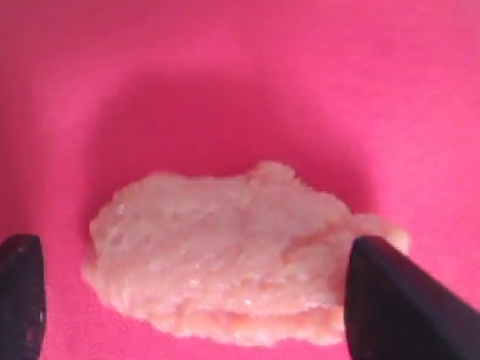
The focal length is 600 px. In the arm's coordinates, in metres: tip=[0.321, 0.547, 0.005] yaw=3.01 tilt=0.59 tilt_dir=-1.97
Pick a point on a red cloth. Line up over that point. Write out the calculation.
Red cloth: at (10, 63)
Where the gripper would land: (190, 271)
Gap right in the image ≈ -0.040 m
Gap up in the image ≈ 0.046 m
Image right, in the arm's axes = (cos(yaw), sin(yaw)) = (cos(3.01), sin(3.01)) = (-0.991, 0.131)
Image up, in the arm's axes = (-sin(yaw), cos(yaw)) = (-0.131, -0.991)
Move = gap right · image right + gap up · image up = -0.040 · (-0.991, 0.131) + 0.046 · (-0.131, -0.991) = (0.034, -0.051) m
New position = tip + move = (0.321, 0.547) + (0.034, -0.051) = (0.355, 0.496) m
Distance to move = √(0.034² + (-0.051)²) = 0.061 m
Lined up before moving (within 0.02 m)? 0.061 ≥ 0.02, so no
